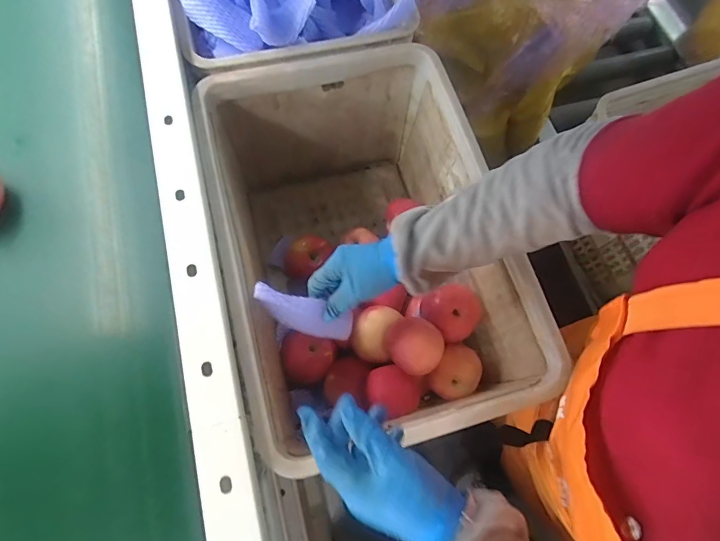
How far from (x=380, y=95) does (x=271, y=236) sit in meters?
0.331

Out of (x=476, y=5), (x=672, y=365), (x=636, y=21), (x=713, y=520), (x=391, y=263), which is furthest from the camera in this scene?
(x=636, y=21)

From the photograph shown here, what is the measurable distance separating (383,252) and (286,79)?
0.332 metres

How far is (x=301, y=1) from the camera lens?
0.612 m

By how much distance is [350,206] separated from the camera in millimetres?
811

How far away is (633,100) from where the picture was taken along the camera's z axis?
804 millimetres

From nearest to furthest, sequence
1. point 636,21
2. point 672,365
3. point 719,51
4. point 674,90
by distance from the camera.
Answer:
1. point 672,365
2. point 674,90
3. point 719,51
4. point 636,21

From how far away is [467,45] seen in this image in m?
1.133

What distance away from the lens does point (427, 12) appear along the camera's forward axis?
3.705 feet

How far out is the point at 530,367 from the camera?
1.731ft

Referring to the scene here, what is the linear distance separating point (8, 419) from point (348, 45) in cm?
71.8

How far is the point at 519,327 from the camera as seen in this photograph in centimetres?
53.5

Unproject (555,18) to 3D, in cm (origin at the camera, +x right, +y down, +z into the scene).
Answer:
(46.3, -59.5, 97.1)

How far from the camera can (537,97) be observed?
1075mm

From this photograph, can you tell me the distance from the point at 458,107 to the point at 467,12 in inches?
26.92

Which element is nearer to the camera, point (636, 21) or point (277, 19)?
point (277, 19)

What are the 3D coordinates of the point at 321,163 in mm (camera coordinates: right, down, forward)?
(-77, -213, 822)

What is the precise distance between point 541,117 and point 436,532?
3.641 ft

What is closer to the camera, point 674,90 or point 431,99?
point 431,99

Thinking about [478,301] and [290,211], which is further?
[290,211]

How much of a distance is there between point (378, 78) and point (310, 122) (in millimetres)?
133

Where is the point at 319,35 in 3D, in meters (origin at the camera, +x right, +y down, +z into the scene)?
(-0.068, -0.392, 0.685)

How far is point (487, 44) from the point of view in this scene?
111.0 centimetres
